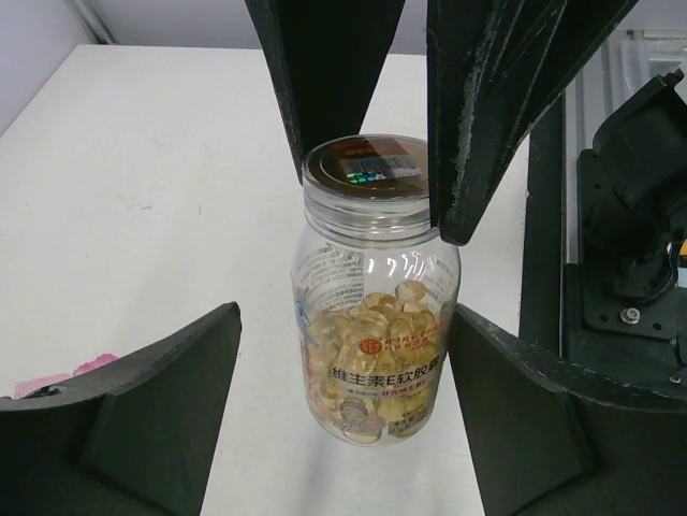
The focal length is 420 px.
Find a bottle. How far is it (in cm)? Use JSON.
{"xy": [376, 274], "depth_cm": 10.7}
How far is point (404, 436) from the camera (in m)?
0.14
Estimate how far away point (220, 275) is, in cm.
42.6
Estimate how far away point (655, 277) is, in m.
0.35
